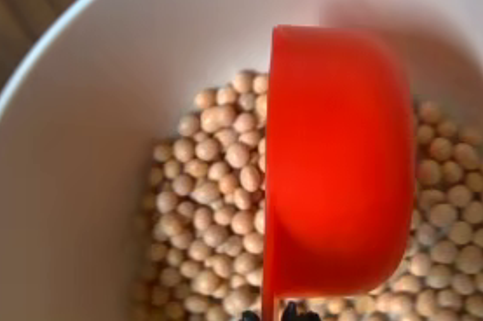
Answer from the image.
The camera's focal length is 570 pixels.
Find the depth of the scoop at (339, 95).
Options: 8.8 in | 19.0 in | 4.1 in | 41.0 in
4.1 in

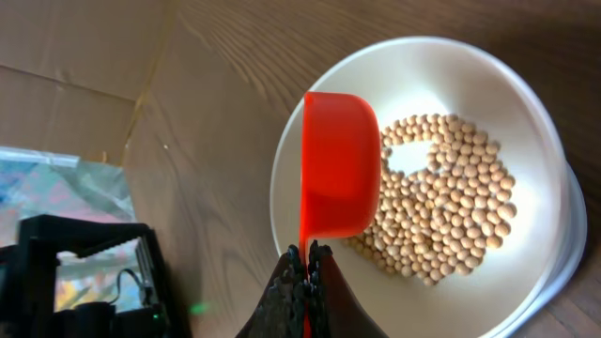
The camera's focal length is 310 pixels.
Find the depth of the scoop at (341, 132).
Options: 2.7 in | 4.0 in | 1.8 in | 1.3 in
4.0 in

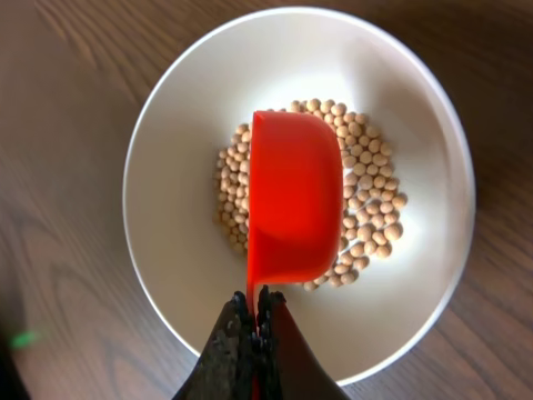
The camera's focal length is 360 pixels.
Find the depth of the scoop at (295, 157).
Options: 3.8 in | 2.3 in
3.8 in

